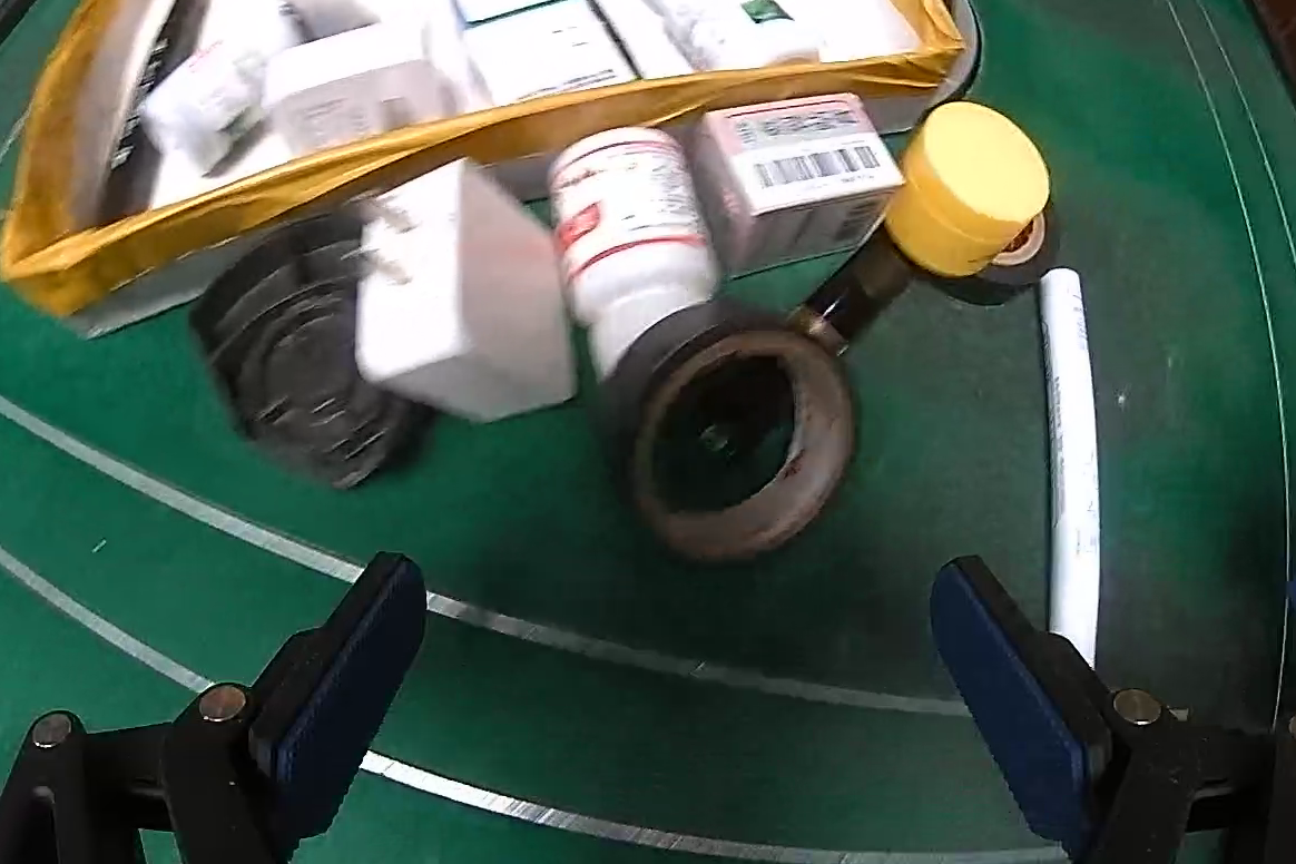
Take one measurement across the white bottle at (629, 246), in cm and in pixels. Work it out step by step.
Actual size ≈ 3.4 cm
Edges: (561, 267), (704, 224)
Size in the image = √((704 - 561)² + (267 - 224)²) = 149 px
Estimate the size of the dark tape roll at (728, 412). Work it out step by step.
Actual size ≈ 4.8 cm
Edges: (639, 516), (813, 342)
Size in the image = √((813 - 639)² + (516 - 342)²) = 246 px
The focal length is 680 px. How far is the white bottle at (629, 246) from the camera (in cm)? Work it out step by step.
Distance = focal length · actual size / size in the image = 680 · 3.4 / 149 = 15.5 cm
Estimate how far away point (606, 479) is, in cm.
16.0
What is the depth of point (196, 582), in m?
0.135
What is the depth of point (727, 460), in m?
0.163
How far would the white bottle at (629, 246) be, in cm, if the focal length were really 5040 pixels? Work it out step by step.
Distance = focal length · actual size / size in the image = 5040 · 3.4 / 149 = 115.0 cm
